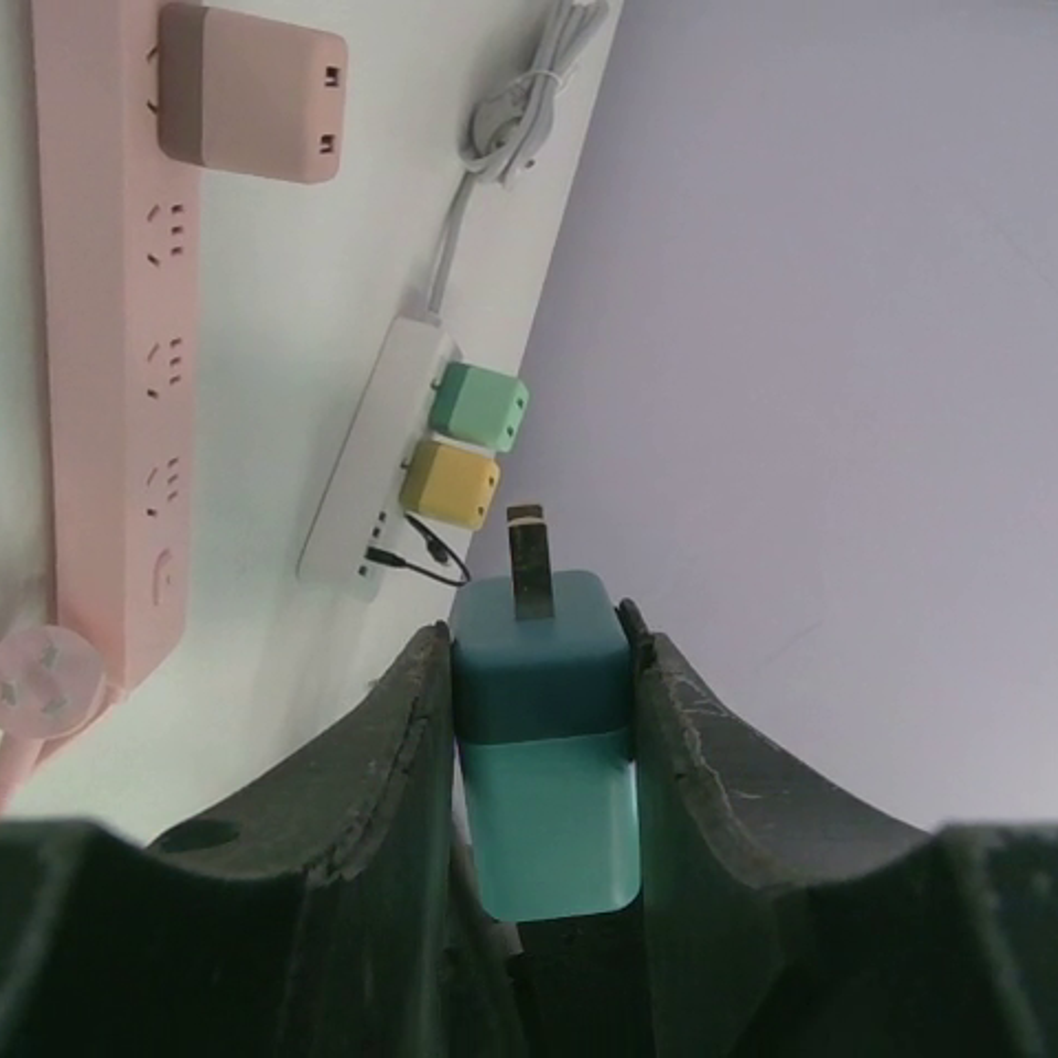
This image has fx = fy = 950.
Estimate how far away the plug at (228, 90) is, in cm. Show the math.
True size: about 5.0 cm
Edges: (160, 78), (342, 110)
Size in the image = sqrt((342 - 160)^2 + (110 - 78)^2) = 185 px
Depth = focal length * true size / size in the image = 950 * 5.0 / 185 = 25.7 cm
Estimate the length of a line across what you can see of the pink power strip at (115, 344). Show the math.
True size: about 4.6 cm
Edges: (47, 347), (197, 341)
Size in the image = sqrt((197 - 47)^2 + (347 - 341)^2) = 150 px
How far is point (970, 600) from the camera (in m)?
0.805
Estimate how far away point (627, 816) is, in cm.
14.3
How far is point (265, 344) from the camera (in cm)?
41.4
